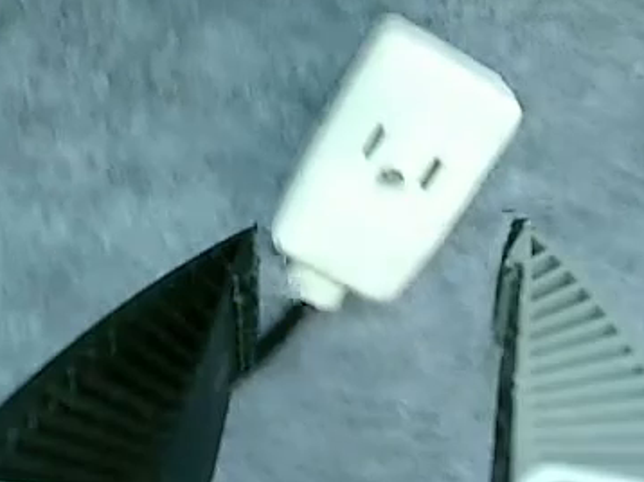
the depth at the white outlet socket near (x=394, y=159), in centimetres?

14.9 centimetres

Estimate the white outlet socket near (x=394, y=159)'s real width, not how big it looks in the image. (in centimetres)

3.1 centimetres

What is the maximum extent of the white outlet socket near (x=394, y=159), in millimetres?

59 millimetres

